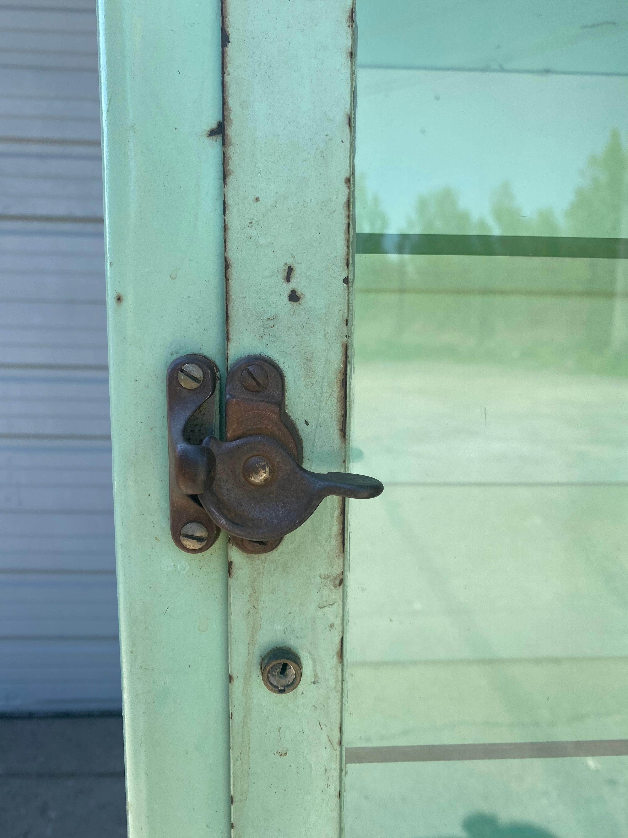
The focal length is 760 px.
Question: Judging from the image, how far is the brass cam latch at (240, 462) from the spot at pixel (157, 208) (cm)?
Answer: 9.3

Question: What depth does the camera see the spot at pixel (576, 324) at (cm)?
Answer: 34.0

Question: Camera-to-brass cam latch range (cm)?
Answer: 26.3

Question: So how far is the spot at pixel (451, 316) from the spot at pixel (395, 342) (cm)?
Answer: 2.9

